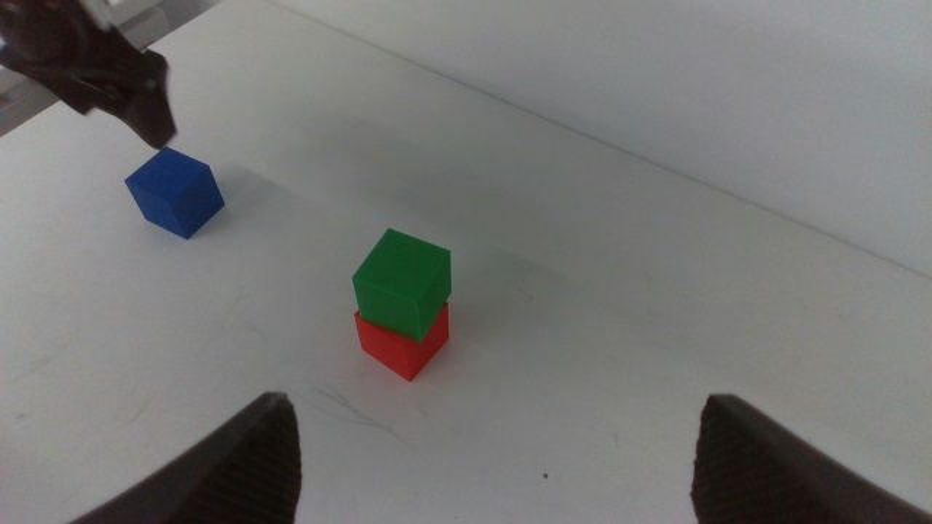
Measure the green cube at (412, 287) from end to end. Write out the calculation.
Actual size ≈ 6.7 cm
Opposite edges: (360, 266), (446, 301)
Apparent size = √((446 − 360)² + (301 − 266)²) = 93 px
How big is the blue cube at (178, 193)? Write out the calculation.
Actual size ≈ 7.0 cm
Opposite edges: (150, 159), (203, 224)
Apparent size = √((203 − 150)² + (224 − 159)²) = 84 px
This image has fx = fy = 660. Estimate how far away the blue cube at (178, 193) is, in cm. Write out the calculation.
Distance = focal length × actual size / apparent size = 660 × 7.0 / 84 = 55.0 cm
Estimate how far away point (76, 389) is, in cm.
49.6
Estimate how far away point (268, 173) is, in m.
0.641
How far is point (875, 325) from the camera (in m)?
0.548
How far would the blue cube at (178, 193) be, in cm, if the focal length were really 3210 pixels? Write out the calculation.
Distance = focal length × actual size / apparent size = 3210 × 7.0 / 84 = 267.5 cm
